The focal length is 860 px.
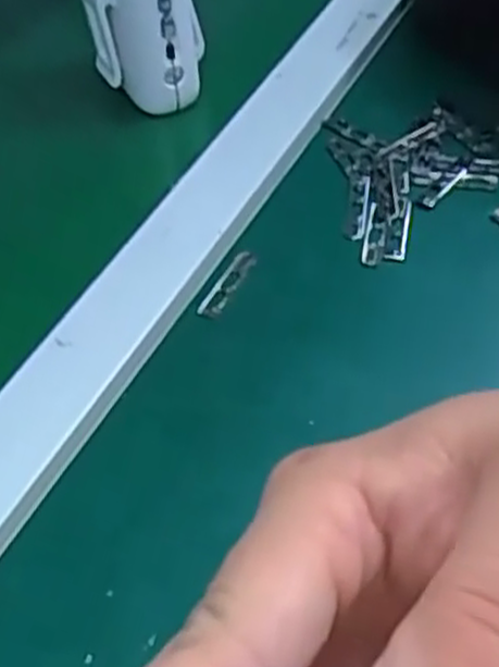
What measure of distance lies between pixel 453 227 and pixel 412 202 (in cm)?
2.5

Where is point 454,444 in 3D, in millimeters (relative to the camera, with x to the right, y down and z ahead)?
(36, 19, 148)

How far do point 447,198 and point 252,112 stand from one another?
0.122 metres

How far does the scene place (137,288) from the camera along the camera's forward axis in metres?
0.398

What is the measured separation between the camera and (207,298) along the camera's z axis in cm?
39.6

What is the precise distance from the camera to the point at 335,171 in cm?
45.1

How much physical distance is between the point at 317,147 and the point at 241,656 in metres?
0.374

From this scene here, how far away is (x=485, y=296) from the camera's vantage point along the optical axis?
1.290 ft

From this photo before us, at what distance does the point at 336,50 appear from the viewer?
0.515m

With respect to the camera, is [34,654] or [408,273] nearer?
[34,654]

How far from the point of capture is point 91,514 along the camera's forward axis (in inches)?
12.50

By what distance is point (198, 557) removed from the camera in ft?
1.000

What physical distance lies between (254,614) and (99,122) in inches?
16.72

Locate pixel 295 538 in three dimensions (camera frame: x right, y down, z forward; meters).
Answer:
(0.008, 0.034, 0.143)

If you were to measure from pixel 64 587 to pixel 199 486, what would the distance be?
0.061 metres

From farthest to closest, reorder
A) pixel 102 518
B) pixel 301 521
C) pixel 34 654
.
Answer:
pixel 102 518 > pixel 34 654 > pixel 301 521

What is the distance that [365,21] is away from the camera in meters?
0.535

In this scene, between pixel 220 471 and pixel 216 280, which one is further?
pixel 216 280

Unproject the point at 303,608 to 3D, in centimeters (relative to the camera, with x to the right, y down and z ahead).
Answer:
(0.9, 4.3, 13.4)

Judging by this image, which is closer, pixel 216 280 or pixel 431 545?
pixel 431 545

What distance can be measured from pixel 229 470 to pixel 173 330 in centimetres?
8.1

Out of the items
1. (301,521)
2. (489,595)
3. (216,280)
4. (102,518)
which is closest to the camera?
(489,595)

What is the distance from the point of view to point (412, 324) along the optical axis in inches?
14.96
